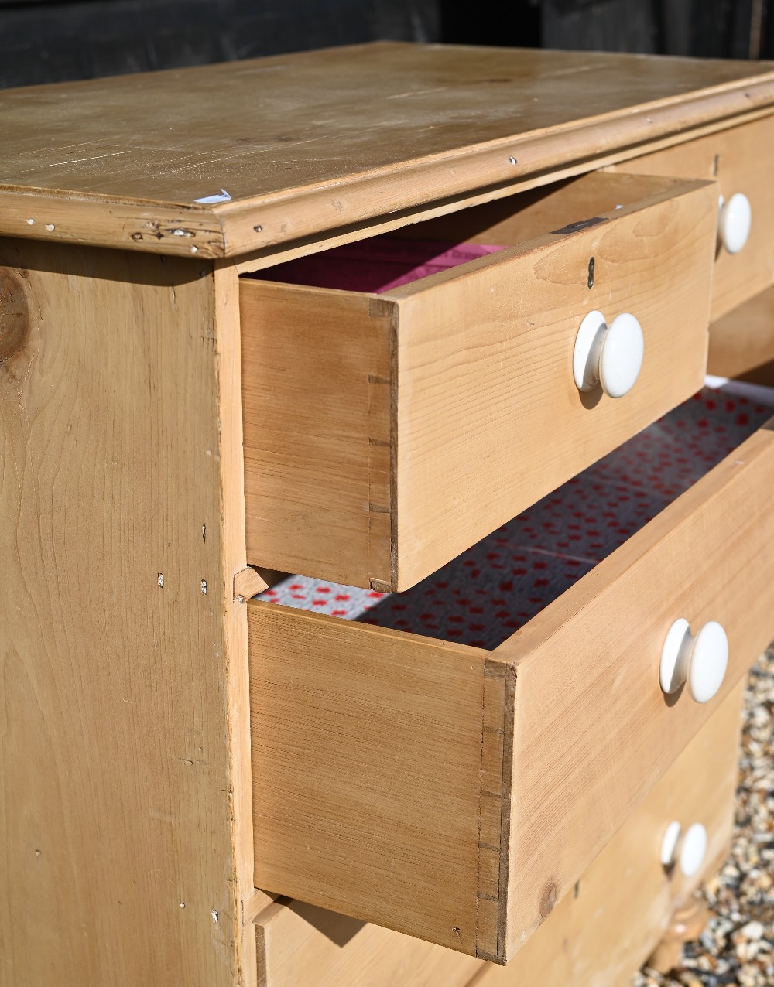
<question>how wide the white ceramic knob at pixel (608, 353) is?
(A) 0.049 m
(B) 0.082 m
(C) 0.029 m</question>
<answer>A</answer>
